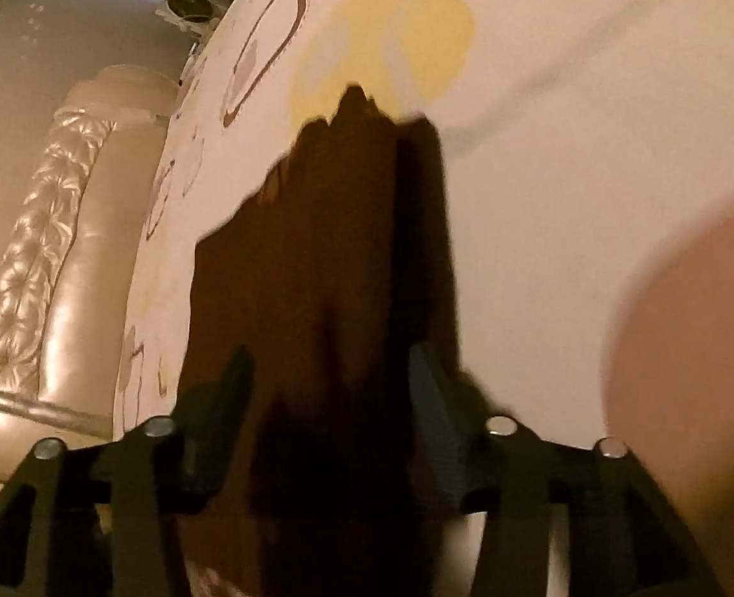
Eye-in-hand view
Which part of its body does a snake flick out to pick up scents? Its tongue
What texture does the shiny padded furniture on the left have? Tufted, with puckered folds
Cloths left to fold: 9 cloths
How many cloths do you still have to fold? 9 cloths
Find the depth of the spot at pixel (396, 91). 19.1 cm
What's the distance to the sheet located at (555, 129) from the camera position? 11.4 cm
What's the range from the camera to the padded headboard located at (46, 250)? 100.5 cm
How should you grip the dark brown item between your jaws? Close gently and lift slowly
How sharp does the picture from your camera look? Somewhat blurry and grainy
